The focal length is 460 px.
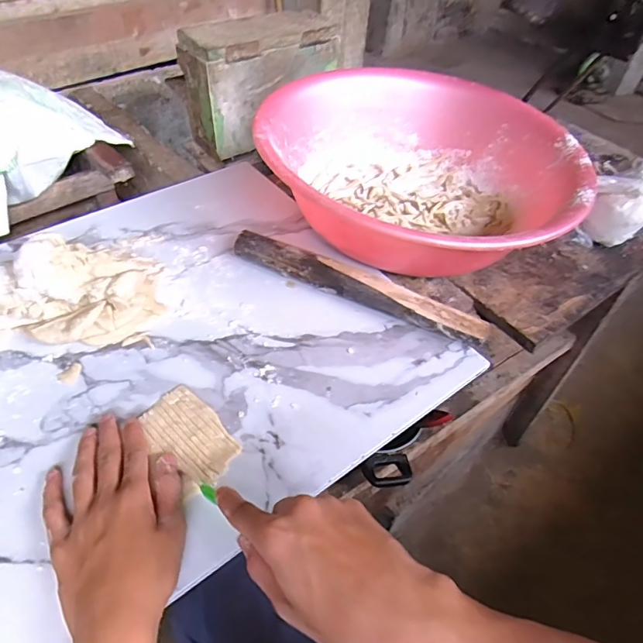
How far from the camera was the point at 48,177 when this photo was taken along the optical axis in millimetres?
1050

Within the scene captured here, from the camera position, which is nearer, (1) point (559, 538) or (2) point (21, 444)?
(2) point (21, 444)

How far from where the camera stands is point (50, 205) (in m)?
1.108

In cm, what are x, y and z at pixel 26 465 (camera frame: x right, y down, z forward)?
(-25.3, 12.3, 39.5)

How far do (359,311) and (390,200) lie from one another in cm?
19.9

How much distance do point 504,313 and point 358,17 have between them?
1713 millimetres

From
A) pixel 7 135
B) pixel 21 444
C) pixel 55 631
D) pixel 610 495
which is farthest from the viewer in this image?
pixel 610 495

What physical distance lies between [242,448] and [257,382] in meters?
0.071

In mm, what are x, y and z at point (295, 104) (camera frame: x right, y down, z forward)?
(-36, -299, 637)

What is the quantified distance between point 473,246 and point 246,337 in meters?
0.248

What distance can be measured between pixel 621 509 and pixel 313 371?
1241mm

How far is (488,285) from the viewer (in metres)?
0.581

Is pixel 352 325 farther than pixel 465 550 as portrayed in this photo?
No

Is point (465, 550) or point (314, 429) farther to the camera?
point (465, 550)

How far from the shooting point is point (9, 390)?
0.443 m

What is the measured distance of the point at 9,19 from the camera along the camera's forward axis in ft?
4.225

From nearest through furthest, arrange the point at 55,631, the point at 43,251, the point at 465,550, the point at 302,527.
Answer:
the point at 302,527 < the point at 55,631 < the point at 43,251 < the point at 465,550

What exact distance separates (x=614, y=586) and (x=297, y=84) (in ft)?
4.462

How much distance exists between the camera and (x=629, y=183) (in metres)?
0.599

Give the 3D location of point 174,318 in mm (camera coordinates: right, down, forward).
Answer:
(-162, -4, 508)

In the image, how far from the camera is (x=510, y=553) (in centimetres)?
116.9

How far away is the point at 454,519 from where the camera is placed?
1.203 metres

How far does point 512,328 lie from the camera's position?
53.6cm
